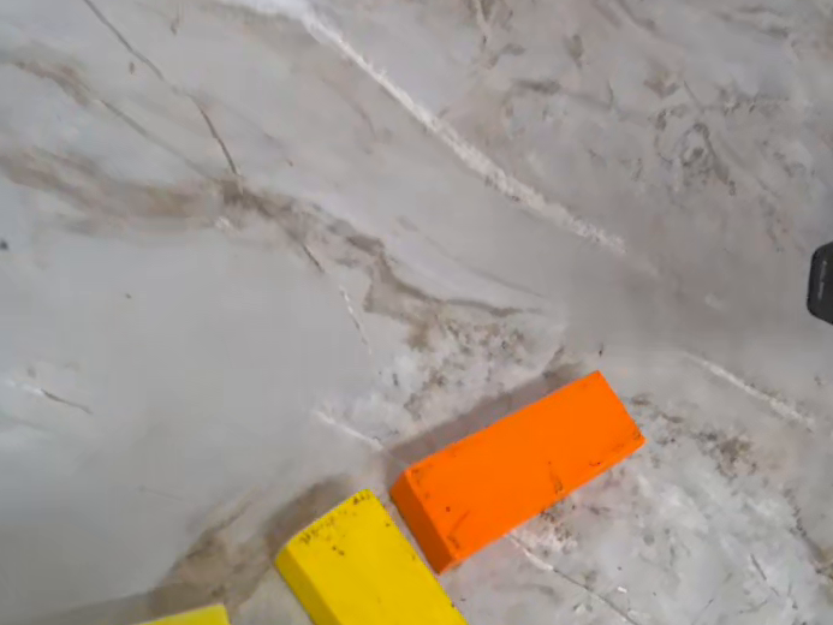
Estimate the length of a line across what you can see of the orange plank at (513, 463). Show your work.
Real span ≈ 2.9 cm
Edge pixels: (491, 425), (542, 511)
Span in pixels = √((542 − 491)² + (511 − 425)²) = 100 px
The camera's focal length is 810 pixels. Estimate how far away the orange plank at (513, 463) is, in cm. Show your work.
Depth = focal length × real span ÷ span in pixels = 810 × 2.9 ÷ 100 = 23.5 cm
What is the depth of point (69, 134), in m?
0.252
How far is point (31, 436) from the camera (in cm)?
20.7
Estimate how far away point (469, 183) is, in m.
0.320
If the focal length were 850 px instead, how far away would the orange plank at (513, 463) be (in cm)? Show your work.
Depth = focal length × real span ÷ span in pixels = 850 × 2.9 ÷ 100 = 24.6 cm
